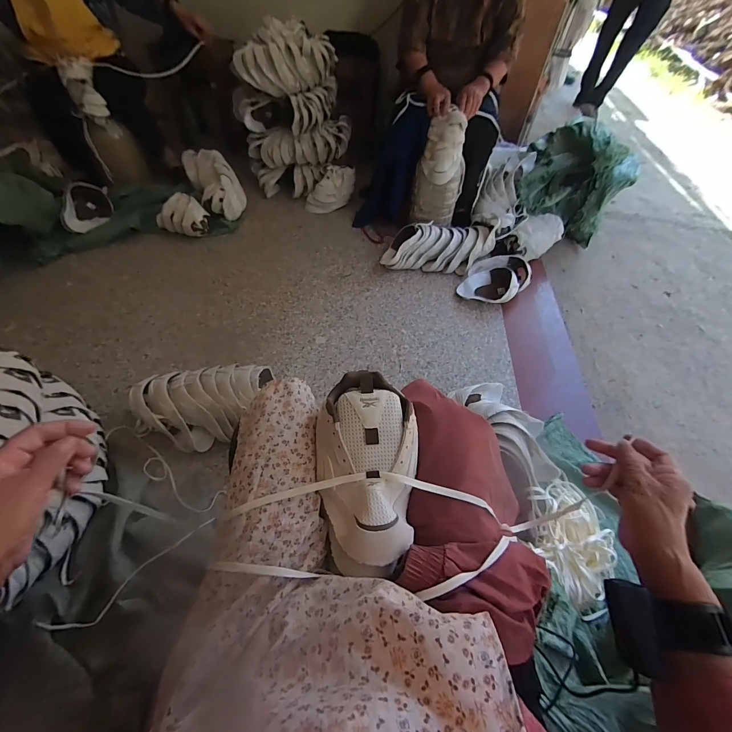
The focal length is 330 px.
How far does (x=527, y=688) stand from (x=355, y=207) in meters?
1.726

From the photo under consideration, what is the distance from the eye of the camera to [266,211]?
157.9 cm

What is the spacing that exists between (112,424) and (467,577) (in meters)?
0.954

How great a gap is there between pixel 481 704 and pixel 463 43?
1839mm

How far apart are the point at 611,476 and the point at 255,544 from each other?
1.418 feet

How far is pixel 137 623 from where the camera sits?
64.4 centimetres

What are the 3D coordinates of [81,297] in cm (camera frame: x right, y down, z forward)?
(-100.9, -24.3, 118.2)

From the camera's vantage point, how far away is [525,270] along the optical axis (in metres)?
1.254

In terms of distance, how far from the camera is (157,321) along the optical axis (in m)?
1.126

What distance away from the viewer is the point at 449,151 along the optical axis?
1.207m

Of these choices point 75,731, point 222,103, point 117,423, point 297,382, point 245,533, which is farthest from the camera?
point 222,103

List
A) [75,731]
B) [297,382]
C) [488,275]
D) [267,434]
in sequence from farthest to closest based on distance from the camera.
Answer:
1. [488,275]
2. [75,731]
3. [297,382]
4. [267,434]

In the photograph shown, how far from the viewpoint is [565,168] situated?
1.431 metres

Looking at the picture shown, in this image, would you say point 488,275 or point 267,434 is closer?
point 267,434

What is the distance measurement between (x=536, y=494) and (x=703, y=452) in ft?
2.297

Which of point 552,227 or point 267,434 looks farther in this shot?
point 552,227

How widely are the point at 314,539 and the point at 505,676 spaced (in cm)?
23.0

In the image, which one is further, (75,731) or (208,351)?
(208,351)

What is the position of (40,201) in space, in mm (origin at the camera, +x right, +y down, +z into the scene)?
(-1257, -636, 1288)

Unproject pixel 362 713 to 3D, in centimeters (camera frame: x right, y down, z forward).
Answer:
(-0.2, 21.4, 20.5)

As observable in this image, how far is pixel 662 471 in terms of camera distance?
1.231ft

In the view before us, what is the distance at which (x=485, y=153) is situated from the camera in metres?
1.336

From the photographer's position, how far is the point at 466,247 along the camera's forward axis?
51.50 inches
